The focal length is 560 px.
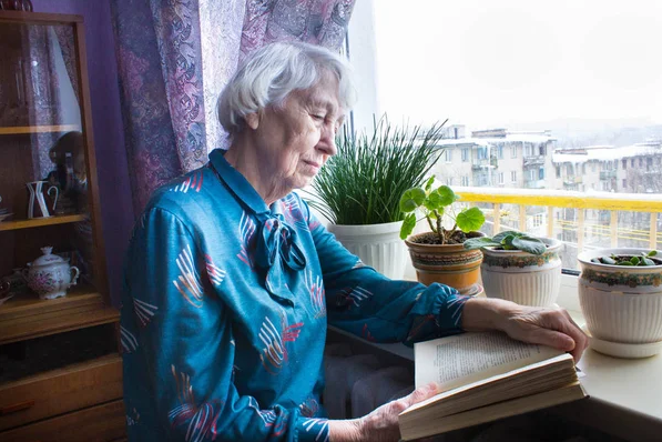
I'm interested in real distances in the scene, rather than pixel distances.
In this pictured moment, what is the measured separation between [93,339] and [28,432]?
0.34 metres

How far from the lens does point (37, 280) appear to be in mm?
1895

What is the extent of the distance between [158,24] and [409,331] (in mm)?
1225

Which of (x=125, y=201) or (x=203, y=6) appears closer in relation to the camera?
(x=203, y=6)

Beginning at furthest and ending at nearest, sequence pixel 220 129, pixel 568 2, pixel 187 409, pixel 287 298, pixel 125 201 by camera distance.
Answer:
pixel 125 201 > pixel 220 129 > pixel 568 2 > pixel 287 298 > pixel 187 409

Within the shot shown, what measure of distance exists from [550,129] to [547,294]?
0.52 metres

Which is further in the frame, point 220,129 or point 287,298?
point 220,129

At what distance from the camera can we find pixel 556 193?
1.52 meters

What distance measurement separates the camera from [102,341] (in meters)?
1.95

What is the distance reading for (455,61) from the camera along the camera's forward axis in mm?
1690

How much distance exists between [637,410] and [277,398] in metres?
0.64

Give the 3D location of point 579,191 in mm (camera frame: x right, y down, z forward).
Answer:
(654, -77, 1473)

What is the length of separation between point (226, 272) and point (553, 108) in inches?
38.3

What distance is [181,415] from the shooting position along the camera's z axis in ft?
3.07

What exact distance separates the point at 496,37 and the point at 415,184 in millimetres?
470

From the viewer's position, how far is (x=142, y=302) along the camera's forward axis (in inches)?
38.8

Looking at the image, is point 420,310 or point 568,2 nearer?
point 420,310

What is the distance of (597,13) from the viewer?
1339 mm

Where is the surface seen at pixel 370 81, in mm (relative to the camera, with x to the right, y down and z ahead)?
(144, -503, 2023)

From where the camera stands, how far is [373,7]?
6.44 ft

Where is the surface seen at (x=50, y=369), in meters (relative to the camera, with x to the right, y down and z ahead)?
(-0.92, 0.49, 1.84)

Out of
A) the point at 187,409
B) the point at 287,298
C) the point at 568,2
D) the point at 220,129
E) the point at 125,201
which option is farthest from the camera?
the point at 125,201

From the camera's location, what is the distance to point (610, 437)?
3.59 ft
